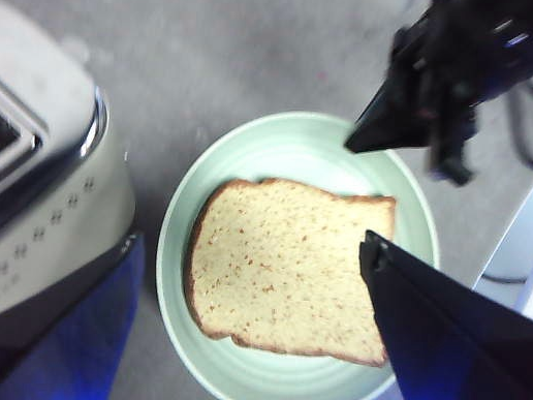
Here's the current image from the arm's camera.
### Camera-to-pale green plate at (294,146) range in centimeters? Answer in JSON.
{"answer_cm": 44.7}

### Which direction, left or right, aligns the end effector with the pale green plate at (294,146)? Answer in JSON.
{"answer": "right"}

### What's the approach distance from the fingertips to the toaster at (26,201) in centimeters? Answer in JSON.
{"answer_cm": 11.8}

### Camera view: the toaster at (26,201) left or right of the gripper? Answer in JSON.
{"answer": "left"}

